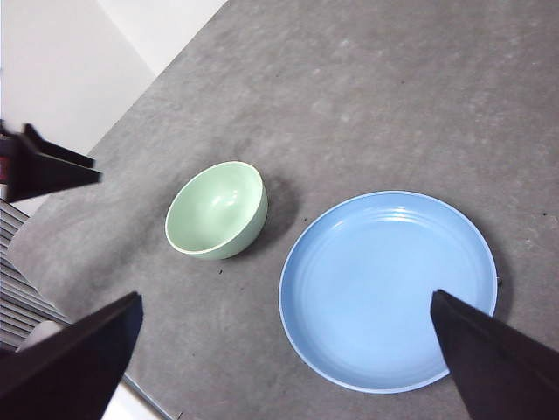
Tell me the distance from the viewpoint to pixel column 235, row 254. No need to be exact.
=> 0.46 m from the camera.
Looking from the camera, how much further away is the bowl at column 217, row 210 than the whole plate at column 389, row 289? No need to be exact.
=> It's 0.17 m farther away.
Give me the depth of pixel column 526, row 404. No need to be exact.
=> It's 0.08 m away.
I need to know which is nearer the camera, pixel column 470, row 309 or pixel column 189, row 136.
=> Going with pixel column 470, row 309.
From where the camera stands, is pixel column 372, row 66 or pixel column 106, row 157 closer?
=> The nearer one is pixel column 372, row 66.
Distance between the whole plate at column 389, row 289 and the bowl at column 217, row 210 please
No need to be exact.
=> Straight line: 0.27 m.
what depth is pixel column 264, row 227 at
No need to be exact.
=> Looks like 0.49 m.
